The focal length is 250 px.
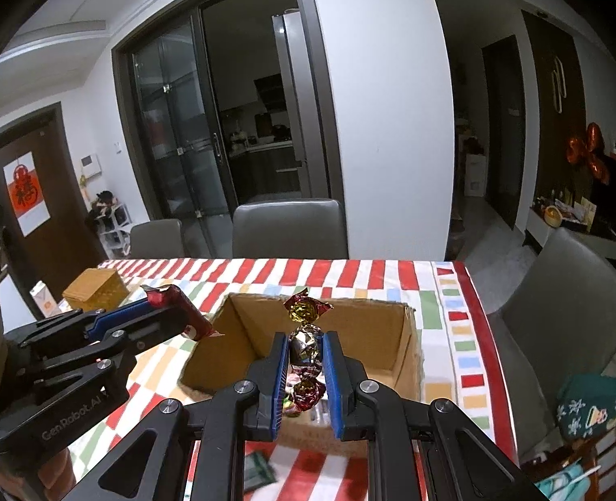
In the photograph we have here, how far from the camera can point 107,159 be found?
1.540 m

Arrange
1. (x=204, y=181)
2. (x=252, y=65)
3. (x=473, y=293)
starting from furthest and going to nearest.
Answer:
(x=252, y=65), (x=204, y=181), (x=473, y=293)

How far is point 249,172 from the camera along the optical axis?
136.29 inches

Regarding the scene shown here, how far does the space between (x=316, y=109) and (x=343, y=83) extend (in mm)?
230

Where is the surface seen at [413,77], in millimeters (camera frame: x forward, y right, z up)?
(891, 489, 819)

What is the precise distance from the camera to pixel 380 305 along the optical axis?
265 mm

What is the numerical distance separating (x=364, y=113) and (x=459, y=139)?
2582 mm

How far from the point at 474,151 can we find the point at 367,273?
10.631ft

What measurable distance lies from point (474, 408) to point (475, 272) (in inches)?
65.60

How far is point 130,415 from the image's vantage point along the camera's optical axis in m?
0.287

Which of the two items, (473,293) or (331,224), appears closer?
(473,293)

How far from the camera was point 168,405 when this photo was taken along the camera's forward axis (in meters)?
0.058

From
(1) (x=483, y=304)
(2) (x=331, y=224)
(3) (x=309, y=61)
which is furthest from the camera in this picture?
(1) (x=483, y=304)

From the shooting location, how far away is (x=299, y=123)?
4.584ft

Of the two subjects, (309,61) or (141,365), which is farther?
(309,61)

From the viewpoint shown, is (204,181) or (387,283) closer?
(387,283)

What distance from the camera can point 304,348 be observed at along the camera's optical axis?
0.353ft

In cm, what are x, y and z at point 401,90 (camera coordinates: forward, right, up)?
(94.3, 43.5, 76.3)

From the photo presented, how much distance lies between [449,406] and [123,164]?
7.391 feet

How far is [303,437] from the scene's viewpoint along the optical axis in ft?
0.616

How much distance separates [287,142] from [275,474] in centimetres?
334.2

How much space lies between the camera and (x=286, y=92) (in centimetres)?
130.1

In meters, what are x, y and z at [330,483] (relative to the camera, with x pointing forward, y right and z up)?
(0.202, 0.029, -0.278)
